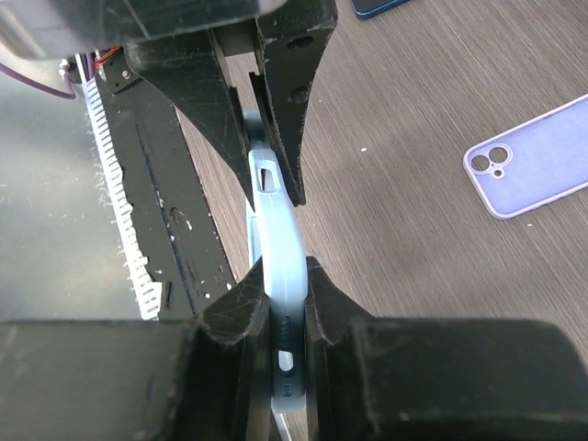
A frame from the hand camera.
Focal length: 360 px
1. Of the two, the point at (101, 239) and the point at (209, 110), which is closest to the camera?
The point at (209, 110).
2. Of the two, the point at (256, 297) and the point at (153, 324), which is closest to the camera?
The point at (153, 324).
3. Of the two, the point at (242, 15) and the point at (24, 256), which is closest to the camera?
The point at (242, 15).
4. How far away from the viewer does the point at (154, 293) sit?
About 0.427 meters.
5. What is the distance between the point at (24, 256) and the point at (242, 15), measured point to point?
About 0.567 meters.
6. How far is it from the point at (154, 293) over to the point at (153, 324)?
About 0.429 meters.
